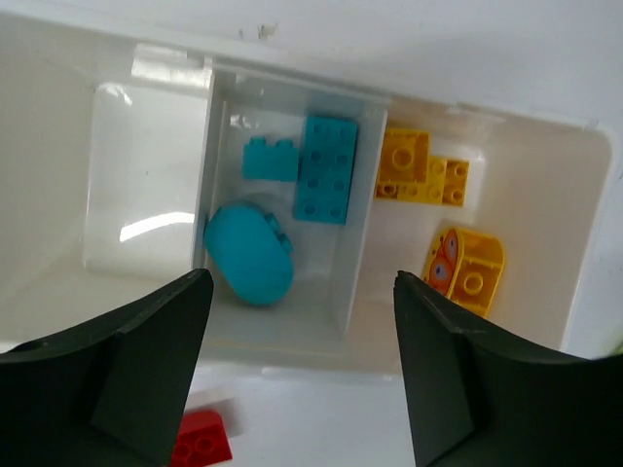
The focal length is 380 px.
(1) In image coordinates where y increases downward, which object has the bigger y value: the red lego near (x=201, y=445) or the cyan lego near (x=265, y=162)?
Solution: The red lego
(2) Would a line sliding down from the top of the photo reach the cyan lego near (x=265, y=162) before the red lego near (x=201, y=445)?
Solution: Yes
